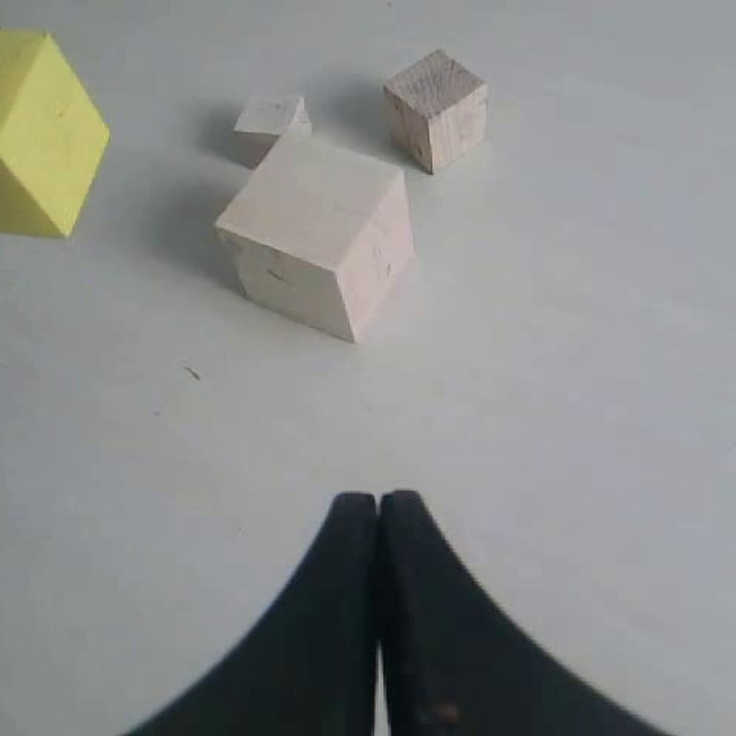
[request] For a two-finger grasp, how wide is the small wood cube @ (434,100) (cm)? Number only.
[reply] 7.7
[request] Estimate how far from the lens the small wood cube @ (434,100) is. Report lengths in cm. Number only.
[reply] 49.2
